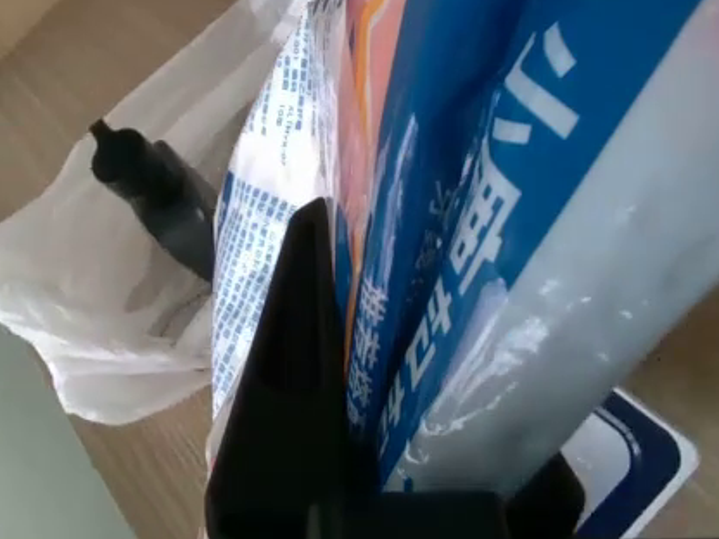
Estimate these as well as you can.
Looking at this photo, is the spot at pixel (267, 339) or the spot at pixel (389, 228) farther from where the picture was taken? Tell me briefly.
The spot at pixel (267, 339), it's more distant.
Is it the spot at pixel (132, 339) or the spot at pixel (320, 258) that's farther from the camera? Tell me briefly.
The spot at pixel (132, 339) sits farther back.
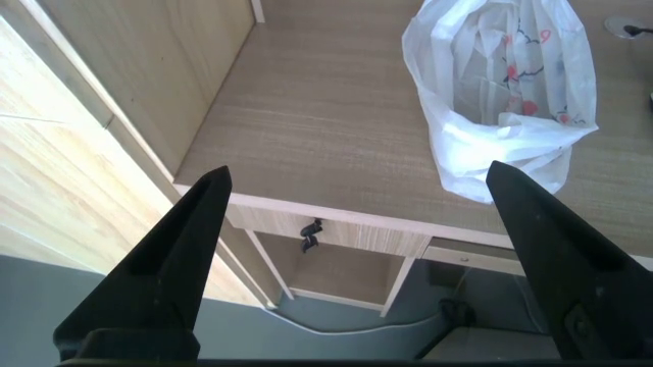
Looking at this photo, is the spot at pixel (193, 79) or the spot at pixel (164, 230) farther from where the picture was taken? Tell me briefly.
The spot at pixel (193, 79), it's more distant.
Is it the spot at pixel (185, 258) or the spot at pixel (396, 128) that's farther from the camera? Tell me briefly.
The spot at pixel (396, 128) sits farther back.
